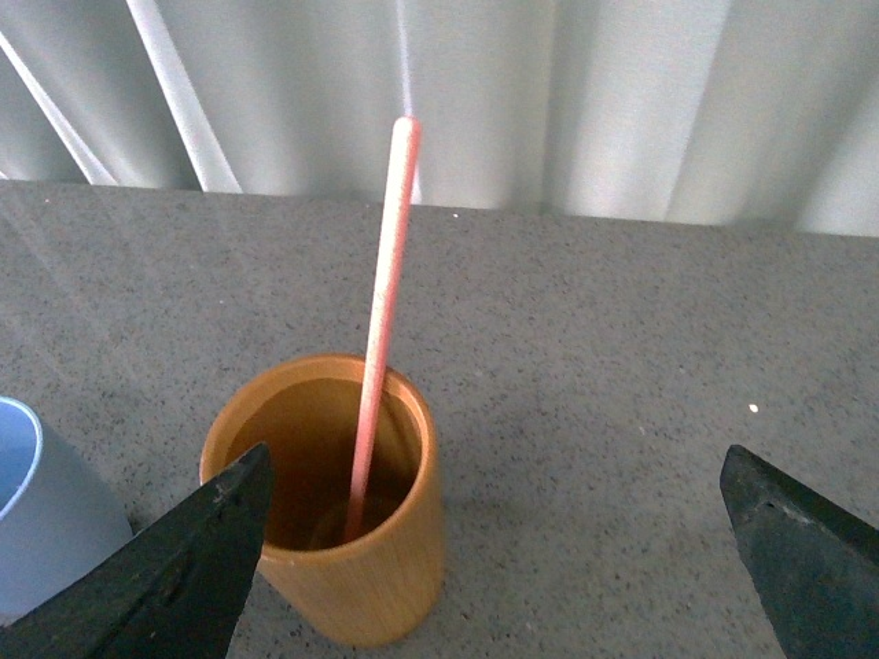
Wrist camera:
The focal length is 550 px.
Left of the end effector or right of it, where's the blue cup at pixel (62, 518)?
I'd say left.
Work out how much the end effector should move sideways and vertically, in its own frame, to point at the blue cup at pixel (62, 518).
Move 170 millimetres to the left and 114 millimetres down.
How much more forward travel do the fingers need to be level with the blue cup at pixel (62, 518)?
Roughly 86 millimetres ahead of the tips.
